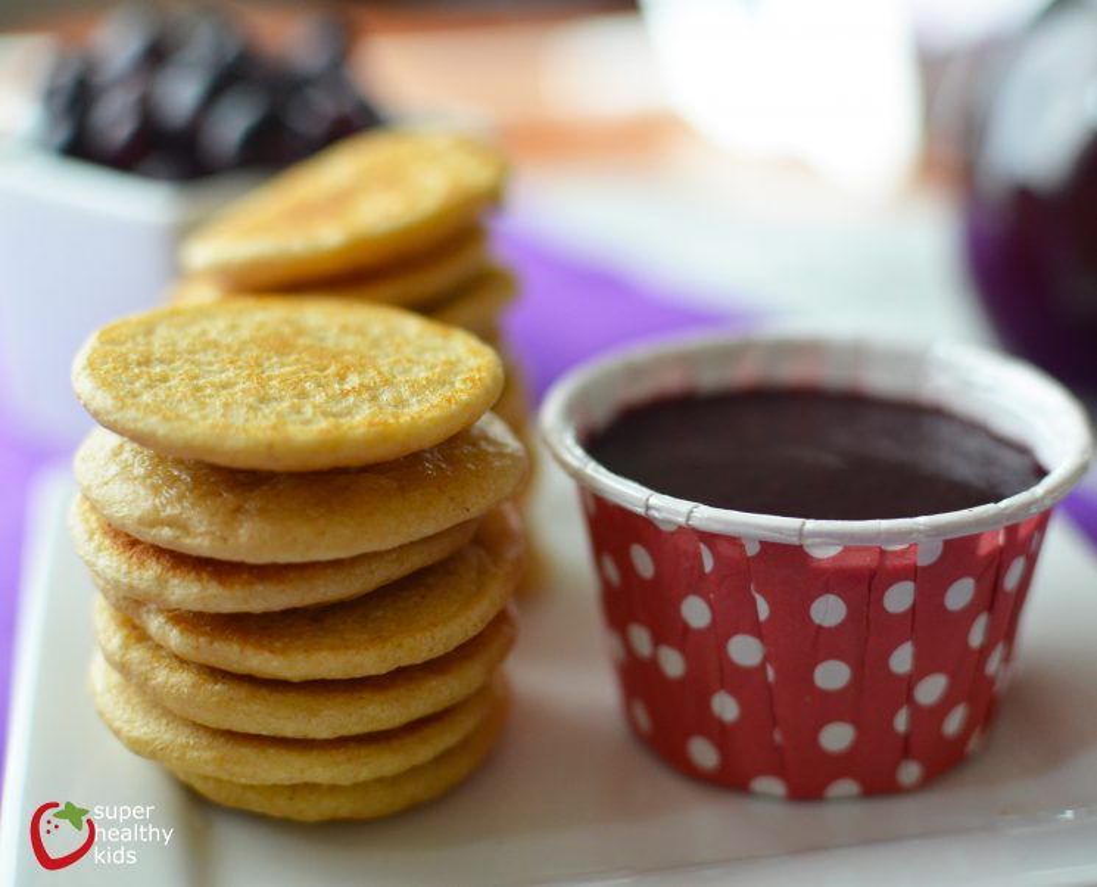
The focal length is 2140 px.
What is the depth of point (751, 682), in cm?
26.0
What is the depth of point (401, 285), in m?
0.289
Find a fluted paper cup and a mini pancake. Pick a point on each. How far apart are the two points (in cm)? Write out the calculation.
Fluted paper cup: pixel (815, 591), depth ≈ 25.0 cm
Mini pancake: pixel (299, 498), depth ≈ 23.9 cm
Offset in the image plane ≈ 6.0 cm
Depth offset = 25.0 - 23.9 = 1.1 cm
Distance = √(offset in the image plane² + depth offset²) = √(6.0² + 1.1²) = 6.1 cm
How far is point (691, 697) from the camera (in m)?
0.267
